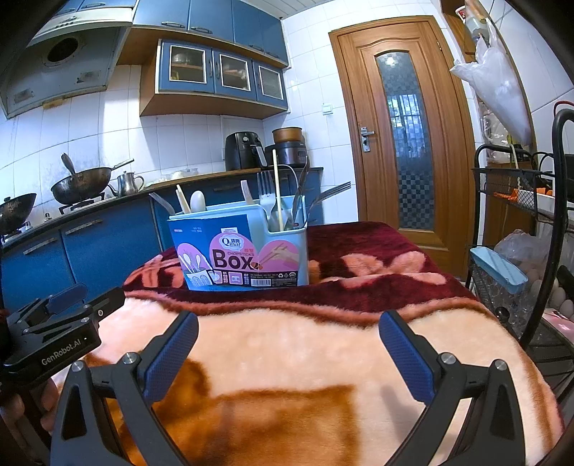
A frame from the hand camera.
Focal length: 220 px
Operator: Judge whether the spot at pixel (363, 422) lies more than 200 millimetres away from the camera. Answer yes or no.
Robot: no
Operator: How far back from the lens is the spot at pixel (450, 205)? A rough figure will do.
Robot: 1107 millimetres
Operator: Quick check: how far is the spot at pixel (412, 234) from the spot at pixel (214, 181)? A rough figure will do.
Robot: 1267 millimetres
Operator: Depth of the spot at pixel (436, 142) from the viewer? A rough figure will do.
Robot: 1025 millimetres
